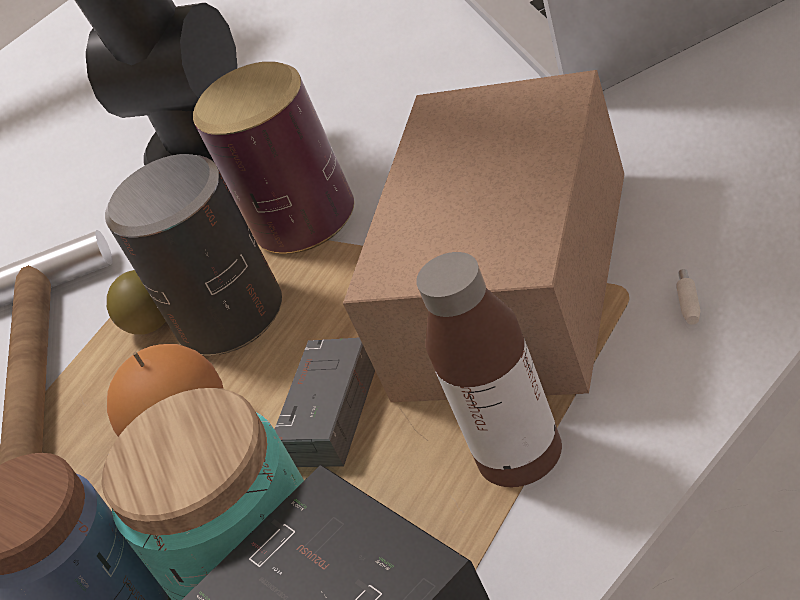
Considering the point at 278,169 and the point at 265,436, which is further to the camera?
the point at 278,169

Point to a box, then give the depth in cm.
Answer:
(502, 208), 70.3 cm

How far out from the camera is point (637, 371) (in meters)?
0.700

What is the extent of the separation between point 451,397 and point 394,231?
12.3 centimetres

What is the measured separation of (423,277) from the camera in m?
0.605

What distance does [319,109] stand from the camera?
999 mm

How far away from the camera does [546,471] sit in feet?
2.187

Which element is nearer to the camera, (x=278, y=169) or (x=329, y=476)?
(x=329, y=476)

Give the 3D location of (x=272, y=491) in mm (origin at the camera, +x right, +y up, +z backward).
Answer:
(-61, -92, -622)

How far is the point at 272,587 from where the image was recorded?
0.584 metres

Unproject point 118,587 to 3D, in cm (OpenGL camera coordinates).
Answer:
(-13.8, -14.1, -63.8)

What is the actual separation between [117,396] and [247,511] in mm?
157

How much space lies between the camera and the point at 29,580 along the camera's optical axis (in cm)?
60.6

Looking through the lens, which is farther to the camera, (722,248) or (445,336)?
(722,248)

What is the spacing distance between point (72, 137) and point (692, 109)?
52.7cm

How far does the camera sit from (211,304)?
789 mm

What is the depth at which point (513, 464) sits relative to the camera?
65.6 centimetres

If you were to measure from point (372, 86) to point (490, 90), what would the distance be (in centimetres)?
22.5
